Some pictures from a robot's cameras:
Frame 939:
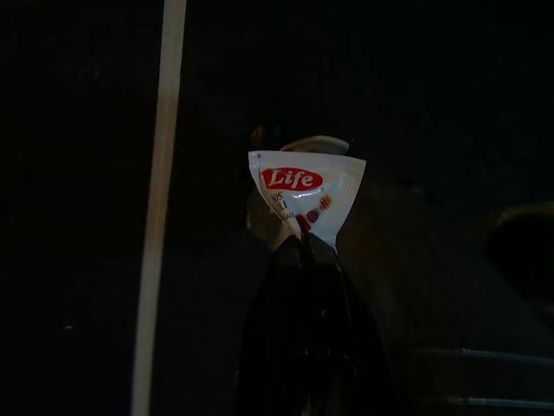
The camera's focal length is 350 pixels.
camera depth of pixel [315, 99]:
0.552 m
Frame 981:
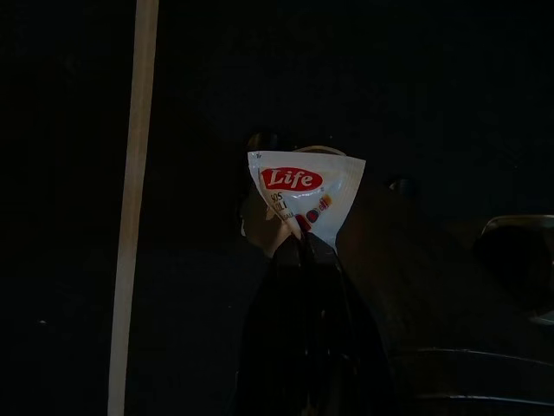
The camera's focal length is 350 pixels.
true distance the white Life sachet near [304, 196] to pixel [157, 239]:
0.500 m
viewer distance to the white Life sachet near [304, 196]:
0.116 m
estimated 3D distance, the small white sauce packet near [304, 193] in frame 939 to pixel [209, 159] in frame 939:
0.435 m
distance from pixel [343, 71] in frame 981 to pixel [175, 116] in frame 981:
0.281 m
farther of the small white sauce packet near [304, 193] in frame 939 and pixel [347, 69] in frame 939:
pixel [347, 69] in frame 939
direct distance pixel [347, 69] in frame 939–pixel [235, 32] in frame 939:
0.184 m
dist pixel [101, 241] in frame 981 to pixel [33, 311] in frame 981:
0.160 m
